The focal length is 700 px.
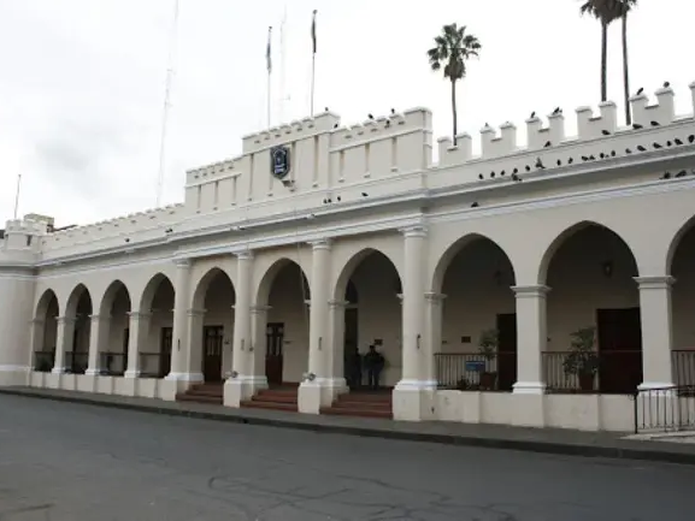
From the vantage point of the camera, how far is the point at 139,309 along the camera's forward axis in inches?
977

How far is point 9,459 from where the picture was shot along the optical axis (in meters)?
10.6

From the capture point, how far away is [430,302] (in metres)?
16.6

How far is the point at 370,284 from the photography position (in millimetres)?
21372

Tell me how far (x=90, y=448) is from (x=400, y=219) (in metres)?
8.79

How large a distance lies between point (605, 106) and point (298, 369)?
43.0ft

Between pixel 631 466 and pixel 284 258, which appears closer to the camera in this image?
pixel 631 466

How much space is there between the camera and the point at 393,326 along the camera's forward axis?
20.4 m

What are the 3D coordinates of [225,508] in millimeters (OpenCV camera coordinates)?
(-1265, 2580, 7263)

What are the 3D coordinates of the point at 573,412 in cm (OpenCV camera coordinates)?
(452, 303, 1404)

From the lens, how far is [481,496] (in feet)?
25.9

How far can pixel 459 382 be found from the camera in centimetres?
1657

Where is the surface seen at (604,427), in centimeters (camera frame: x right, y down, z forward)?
(495, 323, 1360)

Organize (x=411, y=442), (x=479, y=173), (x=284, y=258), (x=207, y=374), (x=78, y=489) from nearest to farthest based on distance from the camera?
(x=78, y=489) → (x=411, y=442) → (x=479, y=173) → (x=284, y=258) → (x=207, y=374)

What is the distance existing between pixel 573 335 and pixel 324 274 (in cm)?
646

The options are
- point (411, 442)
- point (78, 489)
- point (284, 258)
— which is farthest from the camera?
point (284, 258)

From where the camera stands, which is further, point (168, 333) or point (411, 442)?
point (168, 333)

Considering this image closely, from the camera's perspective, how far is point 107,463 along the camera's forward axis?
10207 mm

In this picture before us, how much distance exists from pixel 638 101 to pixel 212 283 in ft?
55.4

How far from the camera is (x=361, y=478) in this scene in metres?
9.15

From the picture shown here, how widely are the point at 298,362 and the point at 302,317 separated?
5.04 ft

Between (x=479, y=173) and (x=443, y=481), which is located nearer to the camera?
(x=443, y=481)

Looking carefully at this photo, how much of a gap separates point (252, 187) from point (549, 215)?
972 cm
